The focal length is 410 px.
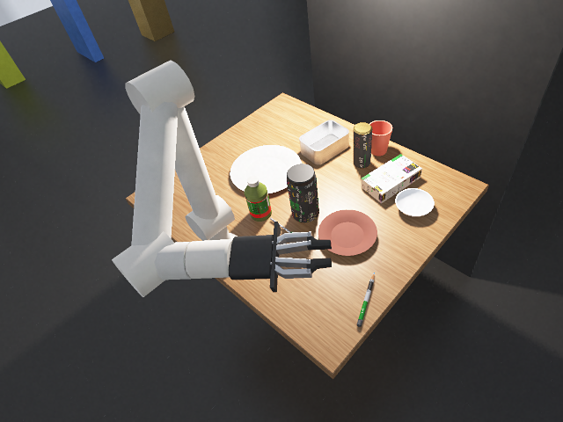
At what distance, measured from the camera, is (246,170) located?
126.5 cm

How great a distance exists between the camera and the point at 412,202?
109.5 centimetres

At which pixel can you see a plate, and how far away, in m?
(348, 232), 1.056 m

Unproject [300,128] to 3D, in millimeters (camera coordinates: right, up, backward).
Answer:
(65, 277, -1376)

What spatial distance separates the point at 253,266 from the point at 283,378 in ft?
3.498

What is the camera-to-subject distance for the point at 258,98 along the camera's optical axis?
2.780 metres

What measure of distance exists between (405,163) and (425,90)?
30.3 cm

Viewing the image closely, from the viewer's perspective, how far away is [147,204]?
64.8 cm

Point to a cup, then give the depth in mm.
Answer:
(381, 140), 1183 mm

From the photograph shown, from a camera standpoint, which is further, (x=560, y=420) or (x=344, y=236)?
(x=560, y=420)

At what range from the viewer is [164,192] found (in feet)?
2.168

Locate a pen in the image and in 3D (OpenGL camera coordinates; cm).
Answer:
(365,301), at (19.0, -20.5, -91.2)

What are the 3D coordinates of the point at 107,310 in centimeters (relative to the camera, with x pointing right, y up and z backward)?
(-74.9, -43.2, -181.8)

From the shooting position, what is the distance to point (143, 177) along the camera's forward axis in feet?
2.154

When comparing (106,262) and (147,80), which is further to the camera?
(106,262)

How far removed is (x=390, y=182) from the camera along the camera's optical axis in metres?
1.110

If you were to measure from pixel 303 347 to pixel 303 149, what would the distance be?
621 millimetres

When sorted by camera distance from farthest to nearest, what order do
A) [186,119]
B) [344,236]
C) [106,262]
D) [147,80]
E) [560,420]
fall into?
[106,262], [560,420], [344,236], [186,119], [147,80]

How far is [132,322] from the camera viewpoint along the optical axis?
176.4 centimetres

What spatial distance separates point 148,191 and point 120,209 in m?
1.702
